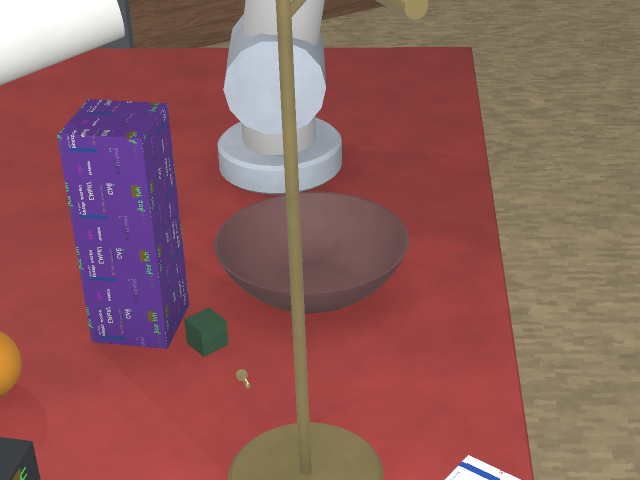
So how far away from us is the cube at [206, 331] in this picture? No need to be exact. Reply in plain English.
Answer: The cube at [206, 331] sits about 97 cm away.
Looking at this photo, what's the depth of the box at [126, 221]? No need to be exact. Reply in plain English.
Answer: Somewhere near 92 cm.
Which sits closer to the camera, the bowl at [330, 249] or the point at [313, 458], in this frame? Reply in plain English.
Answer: That would be the point at [313, 458].
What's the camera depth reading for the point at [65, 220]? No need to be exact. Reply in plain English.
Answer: Maybe 119 cm.
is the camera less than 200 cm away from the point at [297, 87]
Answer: Yes.
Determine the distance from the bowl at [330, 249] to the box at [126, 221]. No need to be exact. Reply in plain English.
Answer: 25 cm or so.
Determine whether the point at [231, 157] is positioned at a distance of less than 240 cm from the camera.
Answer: Yes.
